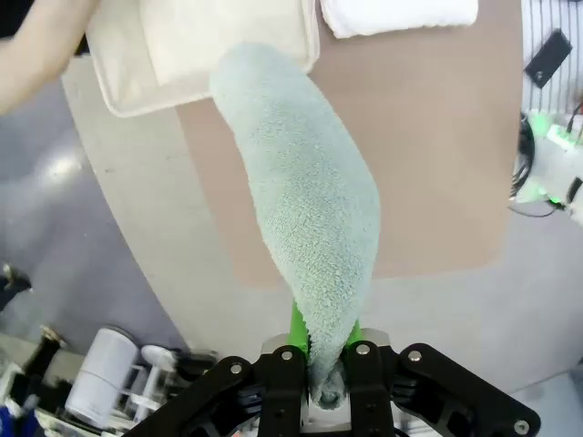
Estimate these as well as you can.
[request] Which would the camera see as farther away: point (401, 279) or point (65, 391)? Reply in plain English.
[reply] Of point (401, 279) and point (65, 391), the more distant from the viewpoint is point (65, 391).
[request] Need depth of point (113, 295) from the camera. Reply in plain English.
[reply] From the viewpoint of this photo, point (113, 295) is 2.26 m away.
[request] Who's closer to the camera, point (176, 316) or point (19, 158)? Reply in plain English.
[reply] Of point (176, 316) and point (19, 158), the shallower in depth is point (19, 158).
[request] For point (165, 203) and point (195, 360), which is farther from the camera? Reply in plain English.
[reply] Ranking point (165, 203) and point (195, 360) by depth, the farther comes out as point (195, 360).
[request] Can you measure point (65, 391) to point (195, 360)? Reply in plain English.
[reply] The distance of point (65, 391) from point (195, 360) is about 1.62 m.
